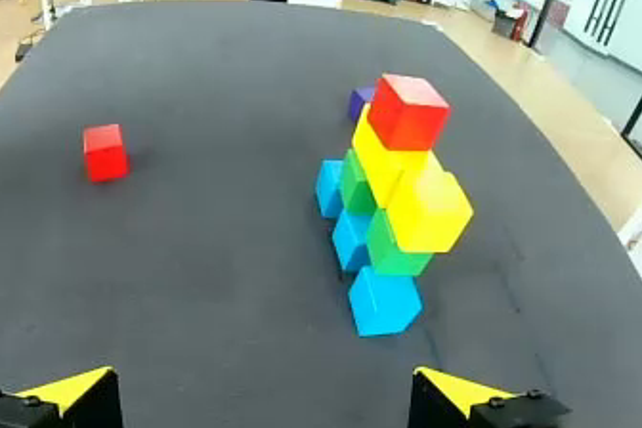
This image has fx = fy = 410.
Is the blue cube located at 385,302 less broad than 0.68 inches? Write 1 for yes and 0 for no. 0
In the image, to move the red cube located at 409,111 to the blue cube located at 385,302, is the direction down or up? down
